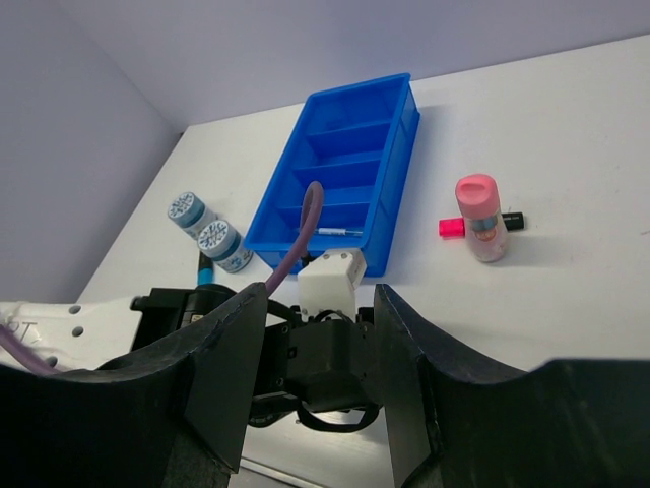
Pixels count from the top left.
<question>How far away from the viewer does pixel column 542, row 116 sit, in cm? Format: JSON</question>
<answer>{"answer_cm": 59.6}</answer>
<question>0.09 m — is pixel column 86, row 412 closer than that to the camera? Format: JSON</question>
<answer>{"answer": true}</answer>
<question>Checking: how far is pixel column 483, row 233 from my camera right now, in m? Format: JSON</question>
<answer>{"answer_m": 0.451}</answer>
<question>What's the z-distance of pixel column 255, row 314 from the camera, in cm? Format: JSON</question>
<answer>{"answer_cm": 12.7}</answer>
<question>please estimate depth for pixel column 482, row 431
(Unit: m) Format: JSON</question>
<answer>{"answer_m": 0.048}</answer>
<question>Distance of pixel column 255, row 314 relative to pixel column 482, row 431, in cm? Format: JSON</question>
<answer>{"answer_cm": 9.0}</answer>
